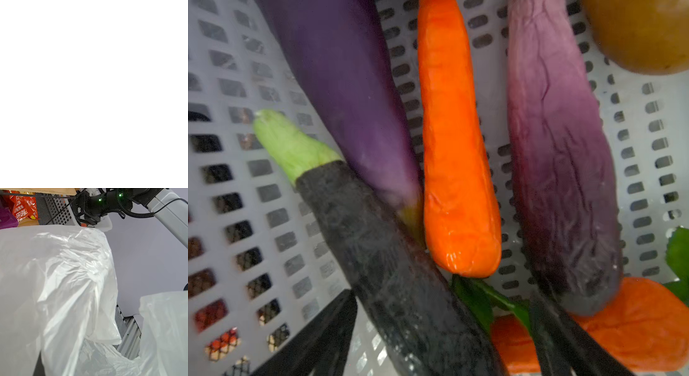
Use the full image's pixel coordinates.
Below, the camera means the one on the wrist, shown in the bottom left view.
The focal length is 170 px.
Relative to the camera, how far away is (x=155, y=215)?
0.432 m

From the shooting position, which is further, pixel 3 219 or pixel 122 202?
pixel 122 202

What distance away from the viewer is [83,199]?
0.496m

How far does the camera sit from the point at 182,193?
2.039 ft

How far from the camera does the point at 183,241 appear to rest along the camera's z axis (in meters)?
0.417

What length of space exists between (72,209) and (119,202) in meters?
0.132

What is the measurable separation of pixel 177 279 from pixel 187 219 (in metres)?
0.347

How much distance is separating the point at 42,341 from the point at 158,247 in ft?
2.229

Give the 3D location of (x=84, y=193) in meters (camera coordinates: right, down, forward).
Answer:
(-0.029, -0.252, 0.496)

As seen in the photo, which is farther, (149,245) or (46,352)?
(149,245)

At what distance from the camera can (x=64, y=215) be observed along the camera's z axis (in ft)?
1.654

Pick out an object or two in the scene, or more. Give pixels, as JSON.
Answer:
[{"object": "film", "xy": [13, 281]}]

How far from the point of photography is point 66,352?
3.65 inches

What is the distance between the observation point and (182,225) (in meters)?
0.410

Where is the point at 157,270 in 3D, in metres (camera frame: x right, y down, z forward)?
(0.229, -0.046, 0.731)

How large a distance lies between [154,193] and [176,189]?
0.856 feet

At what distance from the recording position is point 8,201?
332 mm

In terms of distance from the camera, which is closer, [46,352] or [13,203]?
[46,352]
